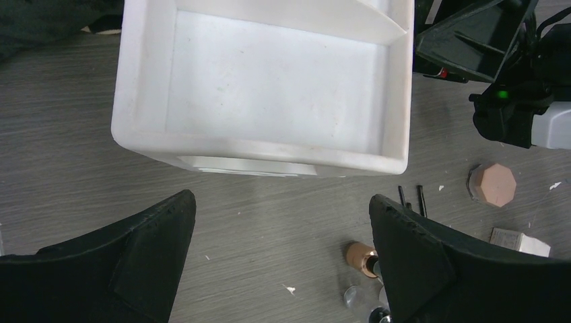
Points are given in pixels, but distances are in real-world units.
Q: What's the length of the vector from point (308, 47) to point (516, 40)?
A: 21.6 cm
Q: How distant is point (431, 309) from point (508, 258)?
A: 2.9 cm
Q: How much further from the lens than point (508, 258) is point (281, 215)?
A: 33.7 cm
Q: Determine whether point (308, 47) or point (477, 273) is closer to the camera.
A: Point (477, 273)
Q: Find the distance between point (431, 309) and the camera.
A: 8.5 cm
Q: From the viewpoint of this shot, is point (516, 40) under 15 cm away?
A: No
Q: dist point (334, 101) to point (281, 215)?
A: 23.1 cm
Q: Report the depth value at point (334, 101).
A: 20.7 cm
